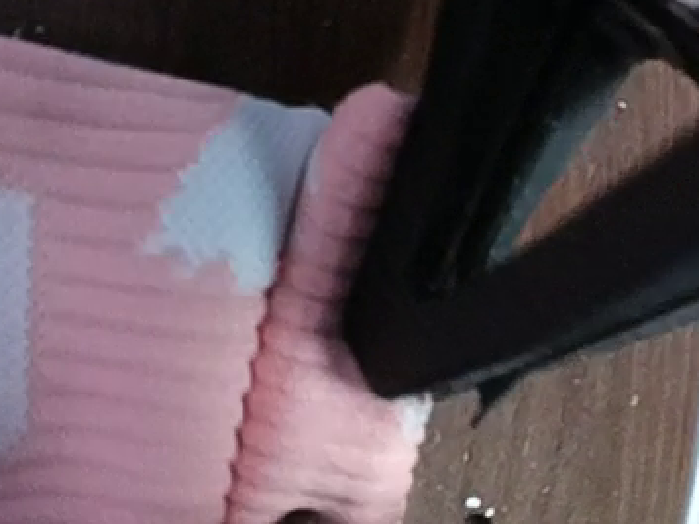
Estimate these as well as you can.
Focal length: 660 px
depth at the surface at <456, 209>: 8.4 cm.
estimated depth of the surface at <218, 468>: 8.3 cm.
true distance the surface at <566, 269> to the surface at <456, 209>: 2.4 cm.
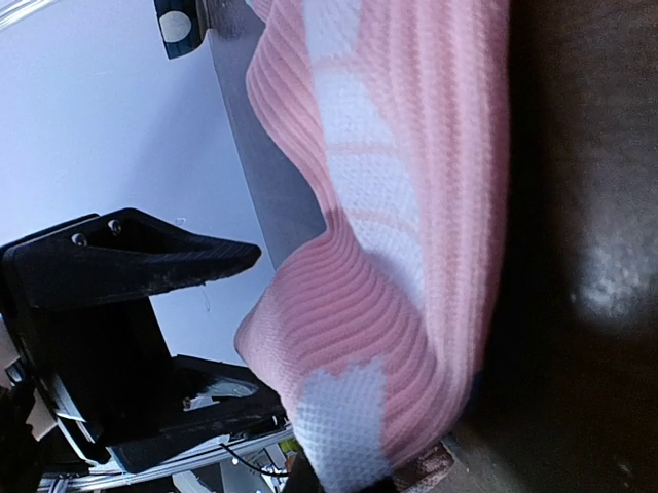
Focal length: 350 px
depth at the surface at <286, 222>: 28.6 cm.
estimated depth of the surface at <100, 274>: 9.0 cm.
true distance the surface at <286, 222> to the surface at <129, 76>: 46.8 cm.
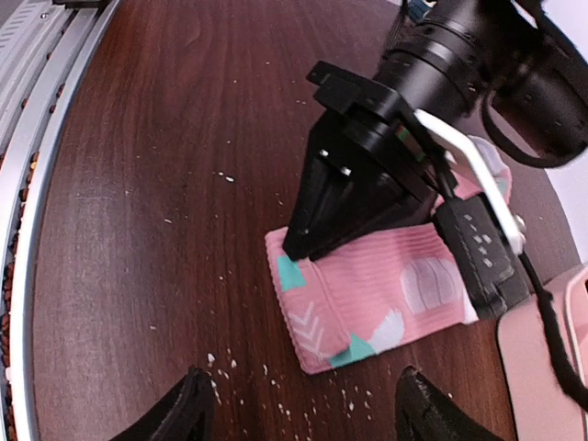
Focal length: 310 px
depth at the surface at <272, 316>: 17.8 cm.
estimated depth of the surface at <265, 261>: 19.2 cm.
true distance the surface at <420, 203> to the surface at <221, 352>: 13.9 cm.
